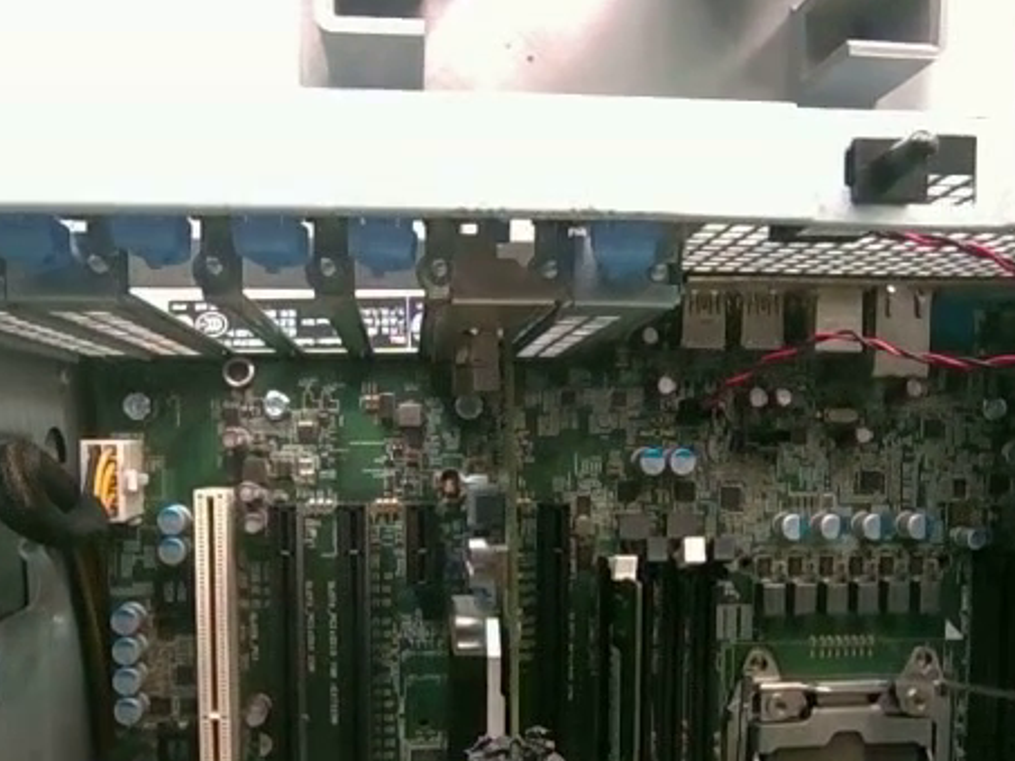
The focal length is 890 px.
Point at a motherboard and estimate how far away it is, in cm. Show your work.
Location: (656, 553)
Edge pixels: (111, 595), (971, 605)
Size in pixels = √((971 - 111)² + (605 - 595)²) = 860 px
Physical size ≈ 27.4 cm
Distance from the camera = focal length × physical size / size in pixels = 890 × 27.4 / 860 = 28.4 cm
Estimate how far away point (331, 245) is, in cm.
15.9
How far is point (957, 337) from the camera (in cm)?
27.9
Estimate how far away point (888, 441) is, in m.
0.283
